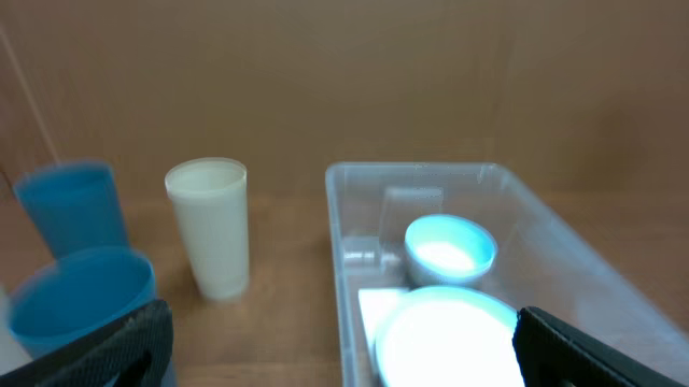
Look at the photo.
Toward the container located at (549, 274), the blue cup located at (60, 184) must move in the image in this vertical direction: down.
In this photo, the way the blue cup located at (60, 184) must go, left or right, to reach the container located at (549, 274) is right.
